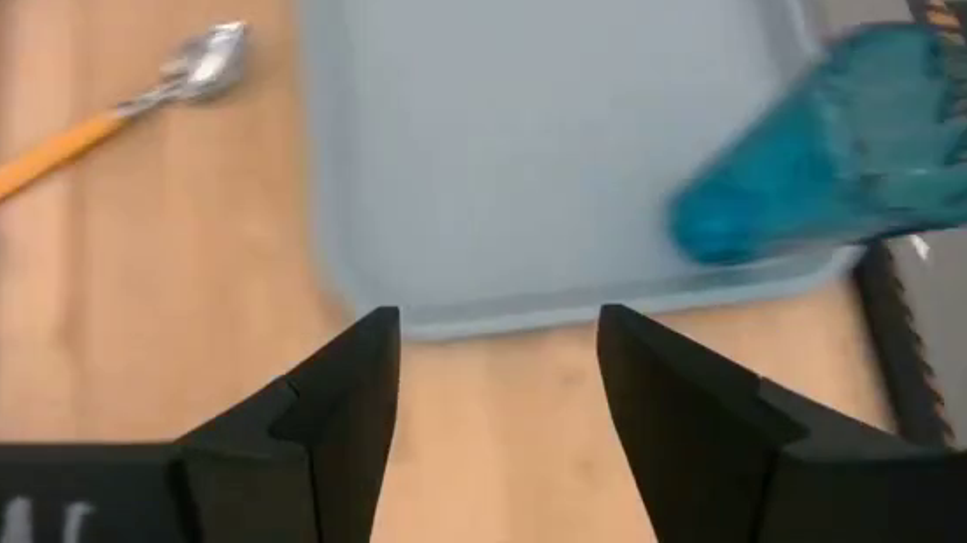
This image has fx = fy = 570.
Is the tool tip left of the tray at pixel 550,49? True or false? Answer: True
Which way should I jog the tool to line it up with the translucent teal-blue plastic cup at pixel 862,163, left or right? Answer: Right
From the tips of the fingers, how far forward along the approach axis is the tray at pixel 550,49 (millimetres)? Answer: 313 mm
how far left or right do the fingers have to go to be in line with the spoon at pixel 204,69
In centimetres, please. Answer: Left by 15.8 cm
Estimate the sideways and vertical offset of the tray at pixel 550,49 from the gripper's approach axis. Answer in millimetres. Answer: Right by 64 mm / up by 36 mm
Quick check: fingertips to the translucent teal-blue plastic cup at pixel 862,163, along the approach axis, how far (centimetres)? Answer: 11.8 cm
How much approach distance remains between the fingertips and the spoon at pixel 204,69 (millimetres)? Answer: 270 mm
